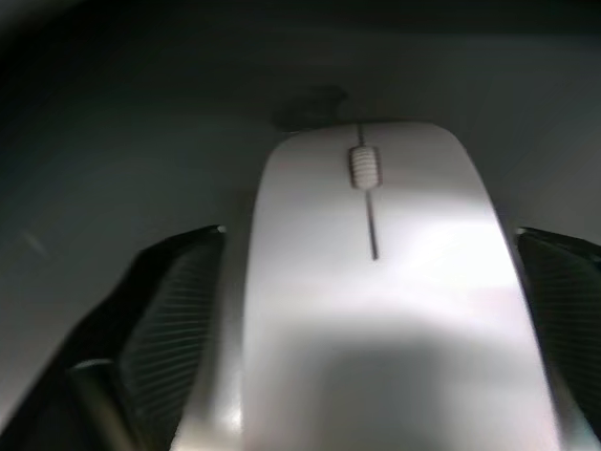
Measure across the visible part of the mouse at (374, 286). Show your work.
Actual span ≈ 5.3 cm
Edge pixels: (245, 286), (520, 286)
Apparent span = 520 - 245 = 275 px
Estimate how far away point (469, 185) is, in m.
0.094
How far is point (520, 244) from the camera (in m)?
0.099
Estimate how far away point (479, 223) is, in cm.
8.7
